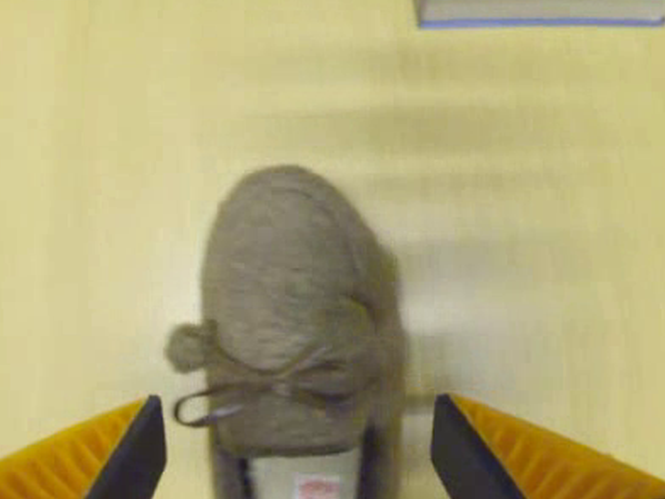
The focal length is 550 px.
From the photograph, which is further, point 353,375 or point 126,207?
point 126,207

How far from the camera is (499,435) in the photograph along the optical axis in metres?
0.13

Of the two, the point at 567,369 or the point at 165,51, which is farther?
the point at 165,51

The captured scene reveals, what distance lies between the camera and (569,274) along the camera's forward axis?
0.768 ft

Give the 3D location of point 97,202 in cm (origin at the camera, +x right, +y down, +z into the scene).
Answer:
(-12.0, -2.4, 26.2)

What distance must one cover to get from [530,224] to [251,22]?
7.52 inches

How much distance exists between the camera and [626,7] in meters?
0.23

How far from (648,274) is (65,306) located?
0.28 m

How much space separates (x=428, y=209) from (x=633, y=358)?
0.422ft

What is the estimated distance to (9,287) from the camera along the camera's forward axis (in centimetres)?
25.6

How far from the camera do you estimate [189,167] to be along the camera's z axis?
0.860ft

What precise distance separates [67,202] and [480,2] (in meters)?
0.24

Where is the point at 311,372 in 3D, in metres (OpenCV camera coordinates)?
(-0.007, 0.049, 0.184)

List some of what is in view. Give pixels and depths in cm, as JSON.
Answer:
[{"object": "wooden table", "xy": [570, 226], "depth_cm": 23.9}, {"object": "brown fuzzy shoe", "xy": [292, 348], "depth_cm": 18.7}]

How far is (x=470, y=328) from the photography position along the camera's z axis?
0.766 ft

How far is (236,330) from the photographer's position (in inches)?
7.66

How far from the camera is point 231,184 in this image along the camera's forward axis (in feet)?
0.85
